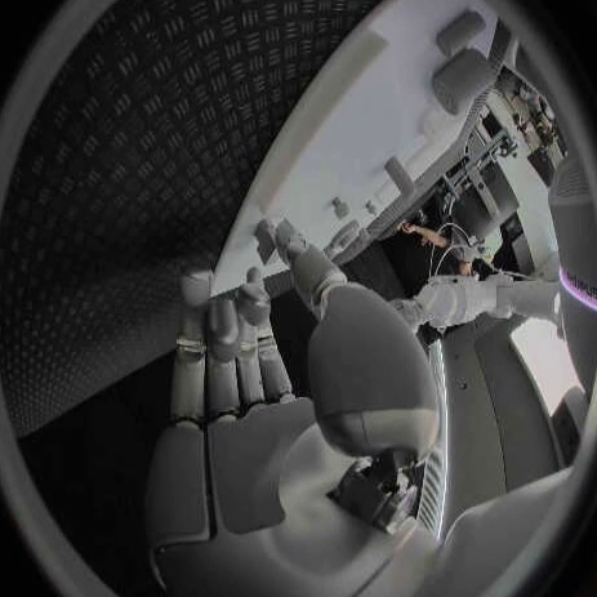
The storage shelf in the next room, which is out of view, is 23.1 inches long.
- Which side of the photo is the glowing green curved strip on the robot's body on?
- The right, but it's purple, not green.
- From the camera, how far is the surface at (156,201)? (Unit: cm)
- 6.3 cm
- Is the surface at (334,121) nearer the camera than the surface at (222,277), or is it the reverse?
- the surface at (334,121)
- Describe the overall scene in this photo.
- A grey robotic hand with jointed fingers fills the foreground, reaching toward a pale tabletop with several grey cylindrical and smaller objects on it. A dark textured surface is on the left, while other robot parts and a person's bare arm can be seen on the right.
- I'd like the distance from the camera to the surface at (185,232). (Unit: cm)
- 9.3 cm
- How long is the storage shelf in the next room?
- 23.1 inches
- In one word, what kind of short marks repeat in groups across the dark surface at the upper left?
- Dashes
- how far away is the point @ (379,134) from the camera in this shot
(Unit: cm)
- 9.7 cm
